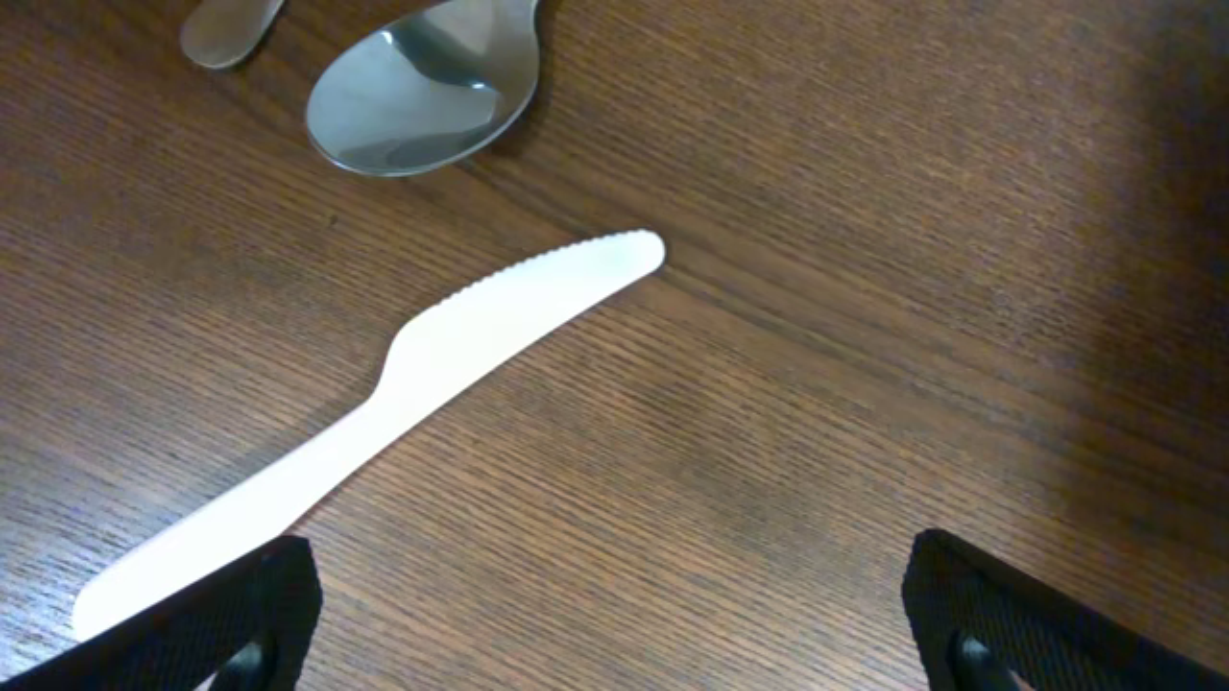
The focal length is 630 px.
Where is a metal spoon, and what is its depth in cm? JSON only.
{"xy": [419, 95], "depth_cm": 15.0}
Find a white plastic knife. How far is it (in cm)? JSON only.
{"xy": [481, 327], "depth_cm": 16.0}
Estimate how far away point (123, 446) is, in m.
0.162
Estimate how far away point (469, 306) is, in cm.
16.1
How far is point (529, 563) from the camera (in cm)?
15.9
